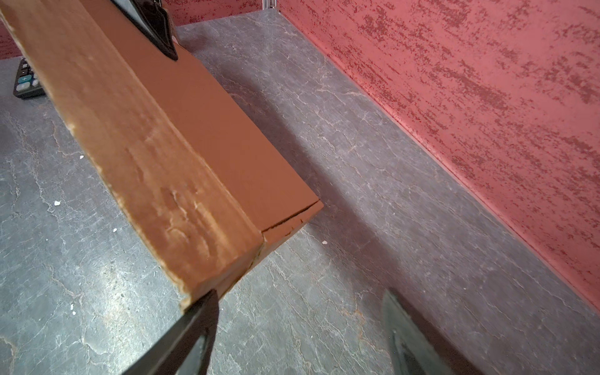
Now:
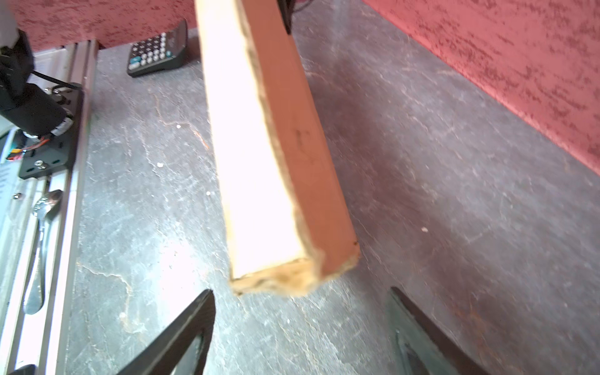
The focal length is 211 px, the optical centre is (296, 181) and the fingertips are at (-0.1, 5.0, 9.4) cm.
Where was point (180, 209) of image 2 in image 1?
[81, 251]
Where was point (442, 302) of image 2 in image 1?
[333, 306]
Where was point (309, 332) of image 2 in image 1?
[216, 356]
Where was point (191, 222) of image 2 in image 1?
[94, 264]
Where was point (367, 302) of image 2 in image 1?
[270, 317]
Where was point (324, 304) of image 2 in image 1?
[231, 327]
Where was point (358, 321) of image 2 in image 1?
[261, 337]
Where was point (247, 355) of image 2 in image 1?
out of view
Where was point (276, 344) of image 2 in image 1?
out of view
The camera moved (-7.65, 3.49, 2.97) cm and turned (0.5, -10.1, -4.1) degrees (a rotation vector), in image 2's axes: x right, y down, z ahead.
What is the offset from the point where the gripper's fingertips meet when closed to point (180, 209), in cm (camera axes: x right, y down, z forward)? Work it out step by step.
In image 1: (81, 251)
Lens distortion: small
Without the rotation = (81, 251) rotated by (-0.5, 10.1, 4.1) degrees = (142, 231)
Parallax in x = 142 - 180 = -38 px
Pixels from centre = 142 - 296 = -154 px
Depth = (focal length * move right - pixels from centre * move ahead) / parallax = (211 * (-7.65) - (-154) * 2.97) / (-38) = (-1614.15 - (-457.38)) / (-38) = -1156.77 / (-38) = 30.4 cm
Right of the camera: about -16.7 cm
Down from the camera: about 3.7 cm
From the fingertips = (right, down, depth) - fingertips = (-16.7, 3.7, 30.4) - (-0.1, 5.0, 9.4) = (-16.6, -1.3, 21.0) cm
Between the fingers? no
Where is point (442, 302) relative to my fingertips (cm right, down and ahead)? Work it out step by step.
In image 1: (333, 306)
Lens distortion: small
Without the rotation = (333, 306) rotated by (-0.5, 10.1, 4.1) degrees = (363, 318)
Parallax in x = 363 - 442 = -79 px
Pixels from centre = 363 - 296 = 67 px
Depth = (focal length * move right - pixels from centre * move ahead) / parallax = (211 * (-7.65) - 67 * 2.97) / (-79) = (-1614.15 - 198.99) / (-79) = -1813.14 / (-79) = 23.0 cm
Right of the camera: about 16.0 cm
Down from the camera: about 12.4 cm
From the fingertips = (right, down, depth) - fingertips = (16.0, 12.4, 23.0) - (-0.1, 5.0, 9.4) = (16.1, 7.4, 13.6) cm
Between the fingers? no
